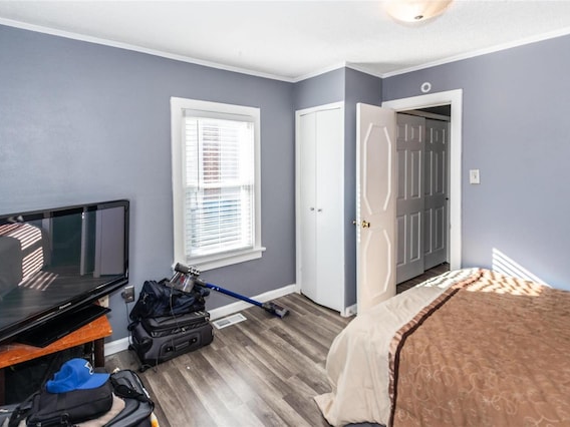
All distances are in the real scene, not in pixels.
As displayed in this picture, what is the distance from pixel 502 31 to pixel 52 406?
3324 millimetres

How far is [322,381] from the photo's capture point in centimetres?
223

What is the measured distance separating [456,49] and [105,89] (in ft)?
8.90

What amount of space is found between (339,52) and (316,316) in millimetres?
2332

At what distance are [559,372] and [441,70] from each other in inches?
99.9

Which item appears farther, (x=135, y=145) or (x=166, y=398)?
(x=135, y=145)

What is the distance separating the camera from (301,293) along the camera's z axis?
373 centimetres

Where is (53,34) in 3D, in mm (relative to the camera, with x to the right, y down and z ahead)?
(-1529, -1183, 2234)

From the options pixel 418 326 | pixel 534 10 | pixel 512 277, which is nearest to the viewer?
pixel 418 326

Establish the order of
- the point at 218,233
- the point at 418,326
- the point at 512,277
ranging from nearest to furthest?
the point at 418,326 → the point at 512,277 → the point at 218,233

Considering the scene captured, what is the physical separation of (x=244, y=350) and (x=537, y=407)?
192cm

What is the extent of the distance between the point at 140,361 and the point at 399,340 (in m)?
1.86

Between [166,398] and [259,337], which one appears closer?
[166,398]

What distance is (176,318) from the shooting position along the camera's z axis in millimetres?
2533

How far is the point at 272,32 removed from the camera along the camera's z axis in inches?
91.9

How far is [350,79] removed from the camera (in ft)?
10.2

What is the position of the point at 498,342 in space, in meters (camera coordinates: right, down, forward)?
(0.96, 0.58, 1.55)

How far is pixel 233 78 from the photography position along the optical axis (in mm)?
3128

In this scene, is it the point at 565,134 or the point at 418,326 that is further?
the point at 565,134

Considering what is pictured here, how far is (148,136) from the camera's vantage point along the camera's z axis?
2.66 meters

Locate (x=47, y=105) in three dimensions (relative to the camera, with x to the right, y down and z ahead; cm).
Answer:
(-157, -71, 224)

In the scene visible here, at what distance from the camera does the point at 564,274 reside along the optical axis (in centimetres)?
246

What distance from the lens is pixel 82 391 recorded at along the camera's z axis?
1398 mm
